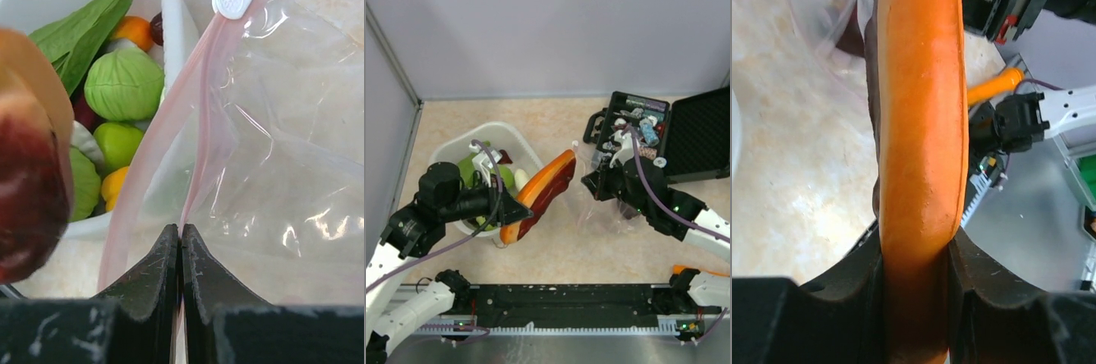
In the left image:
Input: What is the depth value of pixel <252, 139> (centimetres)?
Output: Close to 36.3 centimetres.
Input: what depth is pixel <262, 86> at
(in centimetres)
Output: About 37.9 centimetres.
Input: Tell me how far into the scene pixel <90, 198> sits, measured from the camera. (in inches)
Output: The depth is 14.9 inches.
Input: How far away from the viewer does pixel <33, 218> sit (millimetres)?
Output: Roughly 122 millimetres.
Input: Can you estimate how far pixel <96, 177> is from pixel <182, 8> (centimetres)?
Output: 19.1 centimetres or so.
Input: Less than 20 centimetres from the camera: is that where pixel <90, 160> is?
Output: no
